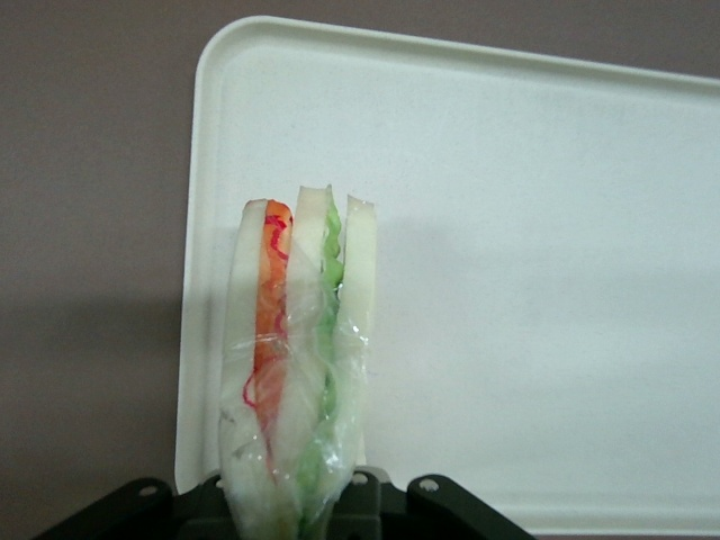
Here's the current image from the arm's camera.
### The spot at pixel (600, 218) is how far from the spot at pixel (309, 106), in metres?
0.181

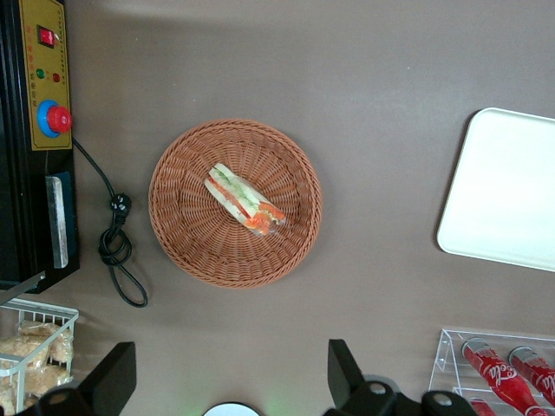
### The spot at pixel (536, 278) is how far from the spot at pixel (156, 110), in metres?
0.770

